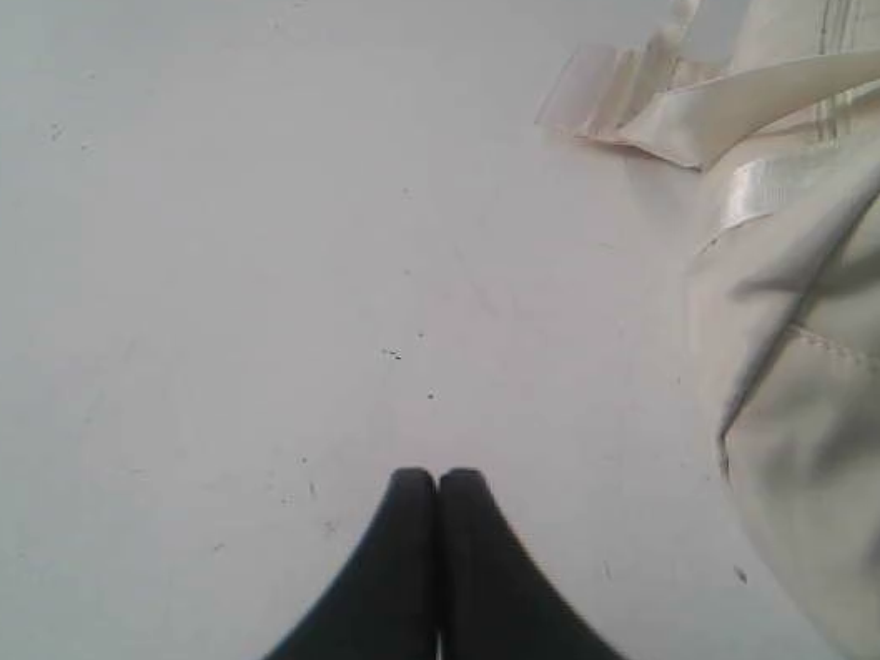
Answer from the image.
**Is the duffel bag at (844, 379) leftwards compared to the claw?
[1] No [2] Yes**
[1]

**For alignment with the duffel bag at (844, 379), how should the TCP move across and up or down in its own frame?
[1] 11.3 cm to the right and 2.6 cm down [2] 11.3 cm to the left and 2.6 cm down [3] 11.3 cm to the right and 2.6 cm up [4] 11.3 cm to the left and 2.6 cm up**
[1]

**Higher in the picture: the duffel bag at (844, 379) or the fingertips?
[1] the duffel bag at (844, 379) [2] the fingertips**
[1]

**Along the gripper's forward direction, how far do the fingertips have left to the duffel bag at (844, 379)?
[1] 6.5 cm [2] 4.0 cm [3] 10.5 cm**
[3]

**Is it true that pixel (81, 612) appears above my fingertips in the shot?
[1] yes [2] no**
[2]

